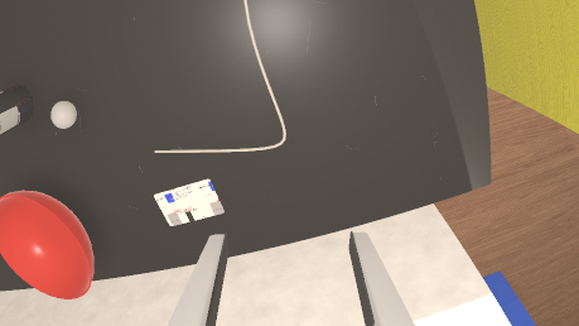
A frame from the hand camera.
Prompt: how much to nudge the hand left or right for the ball
Measure in cm.
Response: left: 27.3

Prompt: Side of the card with respect to the end effector: left or right?
Response: left

Prompt: Give the along-axis distance from the fingertip plane to the card. Measure in cm. Number only.
Response: 28.2

Prompt: Fingertip proximity: point [452, 4] or point [70, 140]?
Response: point [452, 4]

Prompt: Robot self-check: advance 13 cm in gripper direction; still short of the ball?
Response: Yep.

